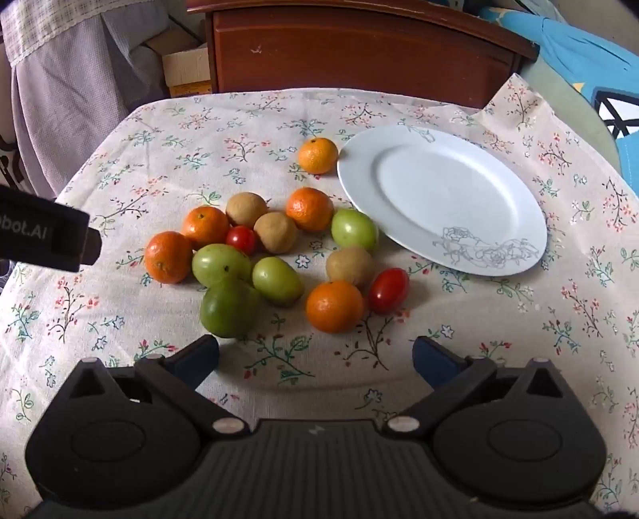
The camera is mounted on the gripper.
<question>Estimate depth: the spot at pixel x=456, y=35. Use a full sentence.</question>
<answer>The distance between the camera and the spot at pixel x=456, y=35 comes out to 27.3 centimeters.</answer>
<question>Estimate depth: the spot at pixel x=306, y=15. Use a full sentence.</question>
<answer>The distance between the camera and the spot at pixel x=306, y=15 comes out to 27.7 centimeters.</answer>
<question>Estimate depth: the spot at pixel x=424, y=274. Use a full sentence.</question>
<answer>The distance between the camera and the spot at pixel x=424, y=274 comes out to 19.2 centimeters.</answer>
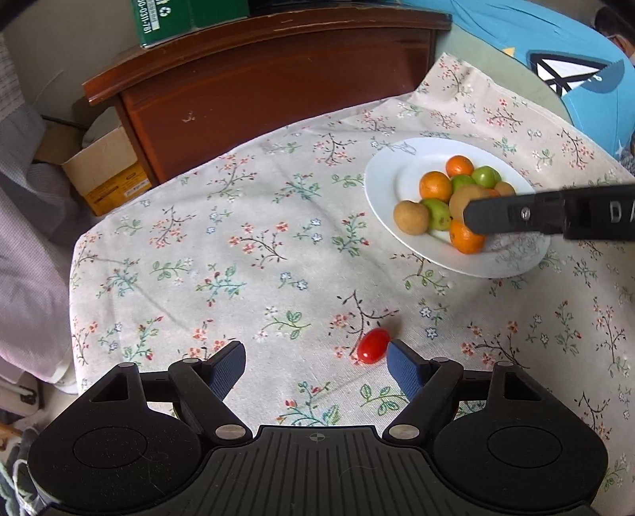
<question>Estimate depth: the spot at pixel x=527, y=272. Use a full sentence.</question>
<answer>The distance between the camera and the spot at pixel x=527, y=272 comes out to 22.2 centimeters.</answer>
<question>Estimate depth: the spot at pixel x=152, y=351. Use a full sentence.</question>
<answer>The distance between the camera and the spot at pixel x=152, y=351 comes out to 20.1 centimeters.</answer>
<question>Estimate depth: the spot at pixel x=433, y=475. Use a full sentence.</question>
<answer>The distance between the camera and the spot at pixel x=433, y=475 comes out to 4.4 centimeters.</answer>
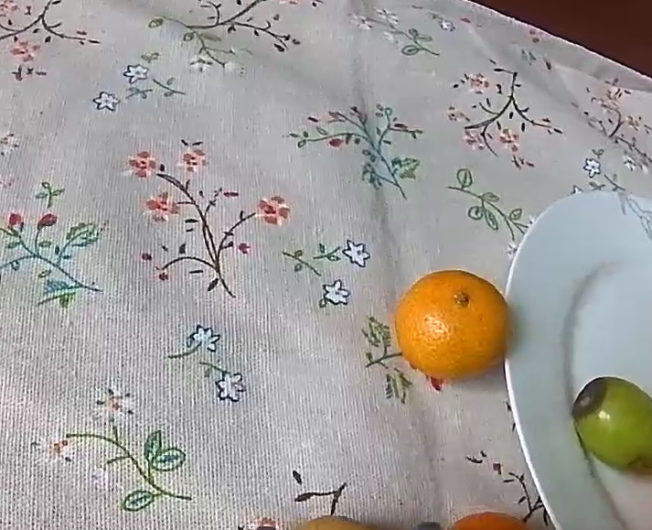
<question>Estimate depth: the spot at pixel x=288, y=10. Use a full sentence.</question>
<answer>The distance between the camera and the spot at pixel x=288, y=10 comes out to 27.8 centimeters.</answer>
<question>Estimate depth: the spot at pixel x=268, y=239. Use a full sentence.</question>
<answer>The distance between the camera and the spot at pixel x=268, y=239 comes out to 21.4 centimeters.</answer>
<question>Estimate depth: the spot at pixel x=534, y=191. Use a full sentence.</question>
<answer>The distance between the camera and the spot at pixel x=534, y=191 comes out to 28.1 centimeters.</answer>
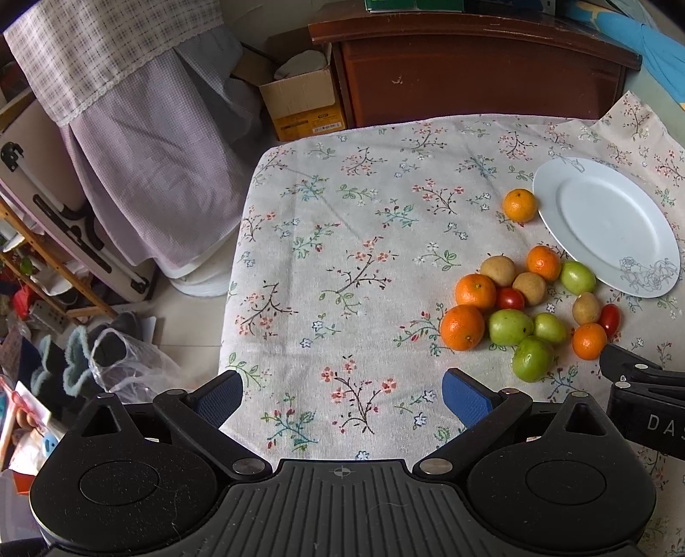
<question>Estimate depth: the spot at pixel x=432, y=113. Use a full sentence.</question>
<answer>The distance between the camera and the spot at pixel x=432, y=113 comes out to 37.9 centimeters.</answer>
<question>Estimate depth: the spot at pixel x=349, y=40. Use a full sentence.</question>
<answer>The distance between the camera and the spot at pixel x=349, y=40 comes out to 29.4 centimeters.</answer>
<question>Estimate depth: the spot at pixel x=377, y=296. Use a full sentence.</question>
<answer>The distance between the camera and the spot at pixel x=377, y=296 comes out to 26.0 centimeters.</answer>
